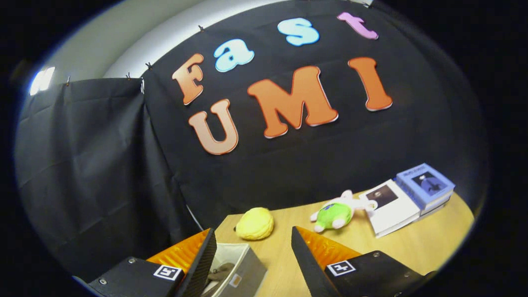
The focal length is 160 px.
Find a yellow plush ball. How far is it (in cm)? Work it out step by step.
Location: (254, 223)
Opposite edges: (236, 224), (274, 224)
Span in the image = 274 - 236 = 38 px
Real span ~ 14.6 cm
Distance from the camera = focal length * real span / span in the image = 160 * 14.6 / 38 = 61.5 cm
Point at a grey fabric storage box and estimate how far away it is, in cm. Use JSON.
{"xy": [241, 281], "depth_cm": 28.3}
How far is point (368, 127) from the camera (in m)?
0.582
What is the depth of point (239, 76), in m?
0.730
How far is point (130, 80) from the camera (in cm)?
92.3
